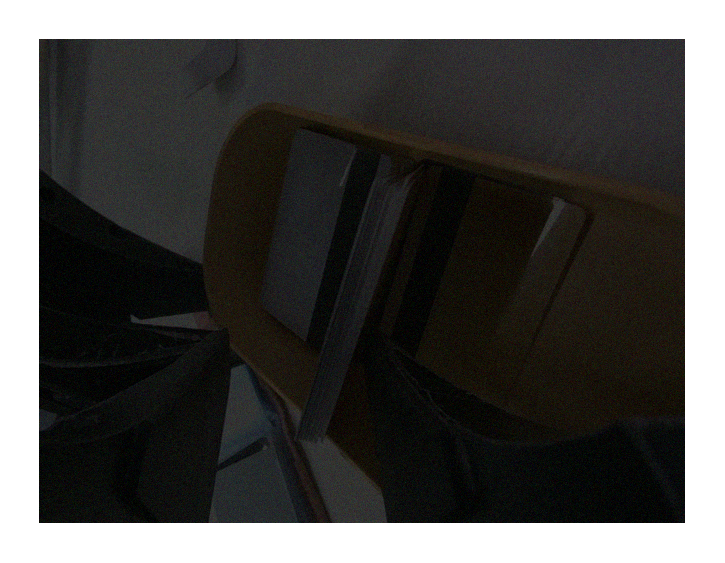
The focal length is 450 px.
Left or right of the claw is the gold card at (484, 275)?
Right.

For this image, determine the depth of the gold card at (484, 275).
141 mm.

